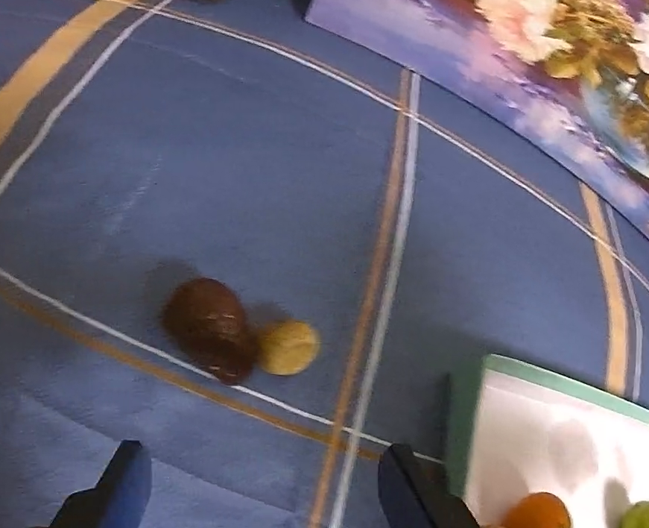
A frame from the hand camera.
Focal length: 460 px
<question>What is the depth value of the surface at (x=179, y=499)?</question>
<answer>152 millimetres</answer>
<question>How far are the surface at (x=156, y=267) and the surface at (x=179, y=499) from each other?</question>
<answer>100 millimetres</answer>
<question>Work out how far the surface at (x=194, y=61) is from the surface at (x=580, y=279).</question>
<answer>310 millimetres</answer>
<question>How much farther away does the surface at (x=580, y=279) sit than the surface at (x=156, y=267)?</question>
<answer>120 millimetres</answer>
